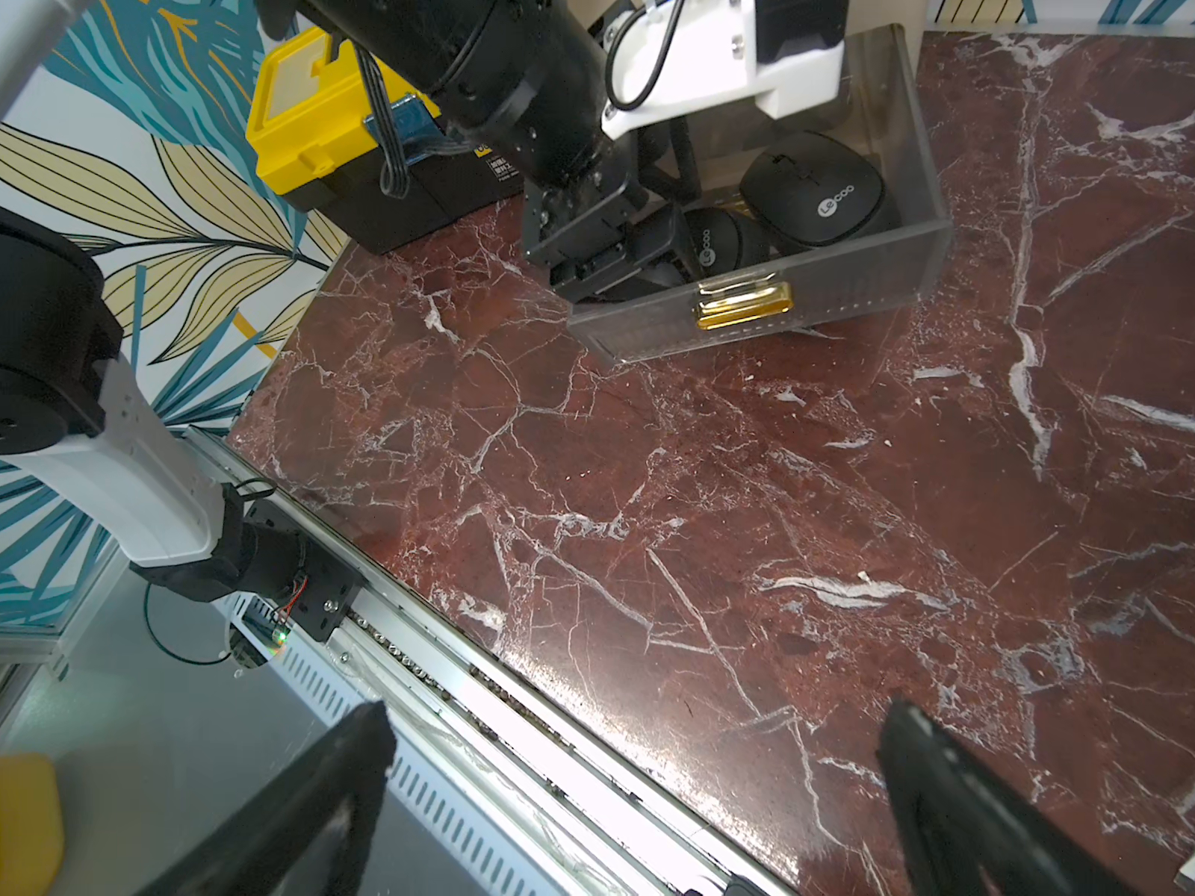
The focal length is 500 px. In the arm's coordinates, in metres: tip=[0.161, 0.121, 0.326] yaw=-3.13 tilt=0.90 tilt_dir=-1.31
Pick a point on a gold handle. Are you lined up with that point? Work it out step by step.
Gold handle: at (741, 303)
Where the gripper would land if lowered vertically: (755, 684)
Error right in the picture: about 0.021 m, after correcting for the viewing angle (in raw pixels, the point is left of the landing spot)
Error up in the picture: about 0.172 m
Picture right, in the arm's axes = (cos(yaw), sin(yaw)) = (cos(-3.13), sin(-3.13)) = (-1.000, -0.012)
Picture up, in the arm's axes = (-sin(yaw), cos(yaw)) = (0.012, -1.000)
Move = error right * picture right + error up * picture up = 0.021 * (-1.000, -0.012) + 0.172 * (0.012, -1.000) = (-0.019, -0.172) m
Target = tip + move = (0.161, 0.121) + (-0.019, -0.172) = (0.142, -0.051) m
Length of the move = sqrt((-0.019)^2 + (-0.172)^2) = 0.173 m
Lined up (within 0.02 m)? 0.173 >= 0.02, so no
